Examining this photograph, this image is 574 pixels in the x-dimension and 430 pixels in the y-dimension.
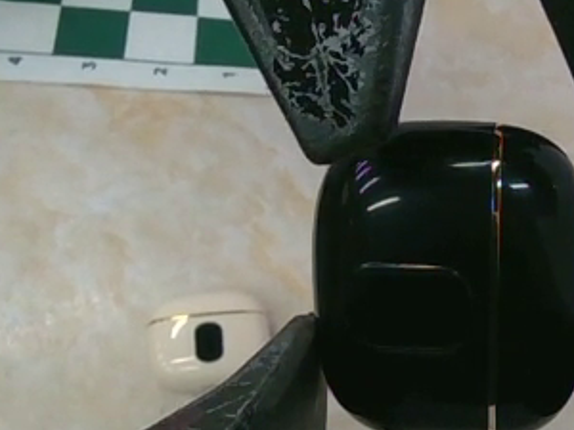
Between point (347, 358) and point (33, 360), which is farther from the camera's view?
point (33, 360)

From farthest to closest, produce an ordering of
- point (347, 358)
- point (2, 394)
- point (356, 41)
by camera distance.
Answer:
1. point (2, 394)
2. point (347, 358)
3. point (356, 41)

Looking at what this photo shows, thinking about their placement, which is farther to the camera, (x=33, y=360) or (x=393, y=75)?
(x=33, y=360)

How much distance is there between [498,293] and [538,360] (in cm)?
1.3

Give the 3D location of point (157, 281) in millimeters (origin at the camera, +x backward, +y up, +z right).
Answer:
(-425, -33, -59)

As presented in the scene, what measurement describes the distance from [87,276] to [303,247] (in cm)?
10.3

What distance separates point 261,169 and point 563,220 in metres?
0.347

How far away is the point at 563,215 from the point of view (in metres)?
0.120

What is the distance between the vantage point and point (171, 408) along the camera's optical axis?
1.291 ft

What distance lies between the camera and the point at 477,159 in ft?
0.396

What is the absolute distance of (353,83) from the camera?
3.84 inches

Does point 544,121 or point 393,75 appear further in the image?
point 544,121

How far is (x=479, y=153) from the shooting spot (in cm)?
12.1

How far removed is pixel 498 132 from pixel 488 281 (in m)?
0.023

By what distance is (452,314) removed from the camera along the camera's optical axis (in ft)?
0.403

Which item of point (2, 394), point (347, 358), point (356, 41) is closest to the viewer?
point (356, 41)

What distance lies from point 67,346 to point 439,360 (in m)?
0.309

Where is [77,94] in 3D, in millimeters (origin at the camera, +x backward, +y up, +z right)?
(-480, 64, -108)

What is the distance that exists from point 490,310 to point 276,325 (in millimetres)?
299

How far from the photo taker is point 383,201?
0.405ft

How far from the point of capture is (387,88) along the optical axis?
97 mm

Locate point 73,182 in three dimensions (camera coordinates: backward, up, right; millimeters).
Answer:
(-452, 16, -103)

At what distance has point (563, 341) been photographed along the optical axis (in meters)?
0.122
